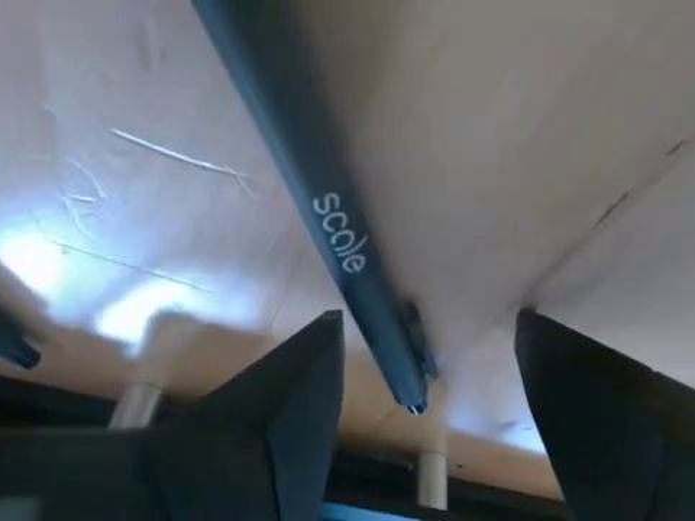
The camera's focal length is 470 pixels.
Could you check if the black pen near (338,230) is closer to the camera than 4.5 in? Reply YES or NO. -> YES.
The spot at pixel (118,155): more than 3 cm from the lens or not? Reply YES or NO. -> YES.
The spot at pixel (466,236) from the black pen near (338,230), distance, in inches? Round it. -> ~1 in
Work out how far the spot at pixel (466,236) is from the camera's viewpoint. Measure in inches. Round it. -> Maybe 3 in.
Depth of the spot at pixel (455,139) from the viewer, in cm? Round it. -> Its depth is about 6 cm.
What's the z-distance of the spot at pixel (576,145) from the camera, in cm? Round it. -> I'd estimate 6 cm.
